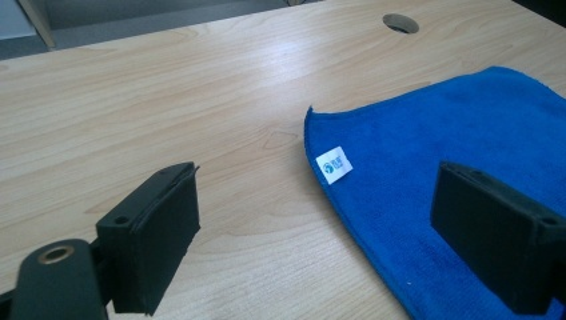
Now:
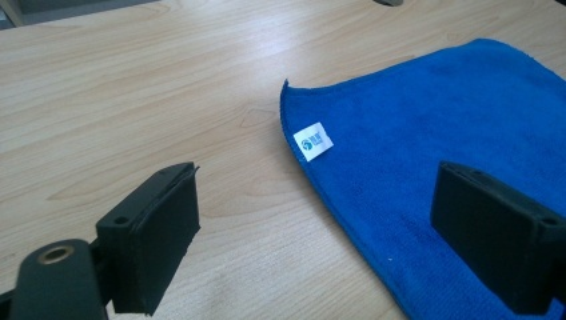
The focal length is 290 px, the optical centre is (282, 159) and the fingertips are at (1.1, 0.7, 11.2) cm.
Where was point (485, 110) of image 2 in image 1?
[500, 137]
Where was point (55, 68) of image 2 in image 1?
[93, 88]
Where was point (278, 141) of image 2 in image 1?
[300, 163]
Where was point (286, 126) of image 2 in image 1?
[309, 149]
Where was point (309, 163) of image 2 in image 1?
[330, 186]
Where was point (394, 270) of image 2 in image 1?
[413, 294]
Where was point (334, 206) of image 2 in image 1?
[354, 228]
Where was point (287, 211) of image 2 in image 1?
[309, 231]
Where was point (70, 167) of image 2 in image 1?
[105, 182]
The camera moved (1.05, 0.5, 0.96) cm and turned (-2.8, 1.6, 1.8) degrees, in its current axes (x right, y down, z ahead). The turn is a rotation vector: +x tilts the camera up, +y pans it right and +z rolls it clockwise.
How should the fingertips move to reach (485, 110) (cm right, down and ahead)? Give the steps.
In image 1: (500, 137)
Lens distortion: small
With the camera's turn undone = (500, 137) rotated by (2.8, -1.6, -1.8) degrees = (488, 117)
Shift in y = 117 - 110 = 7 px, too small to triangulate
Estimated depth ~ 26.1 cm
Right of the camera ~ 18.5 cm
Down from the camera ~ -4.5 cm
Offset = (right, down, depth) - fingertips = (18.5, -4.5, 26.1) - (1.1, 0.7, 11.2) = (17.4, -5.2, 14.9) cm
Between the fingers? no
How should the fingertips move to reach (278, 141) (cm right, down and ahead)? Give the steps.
In image 1: (300, 163)
Lens distortion: small
With the camera's turn undone = (300, 163) rotated by (2.8, -1.6, -1.8) degrees = (292, 148)
Shift in x = 292 - 278 = 14 px
Pixels from centre = 292 - 282 = 10 px
Depth = (focal length * move right - pixels from centre * move ahead) / shift = (290 * 1.05 - 10 * 0.96) / 14 = (304.5 - 9.6) / 14 = 294.9 / 14 = 21.1 cm
Right of the camera = (x - centre x) * depth / focal length = (278 - 282) * 21.1 / 290 = -0.3 cm
Down from the camera = (y - centre y) * depth / focal length = (141 - 159) * 21.1 / 290 = -1.3 cm
Offset = (right, down, depth) - fingertips = (-0.3, -1.3, 21.1) - (1.1, 0.7, 11.2) = (-1.4, -2.0, 9.9) cm
Between the fingers? no
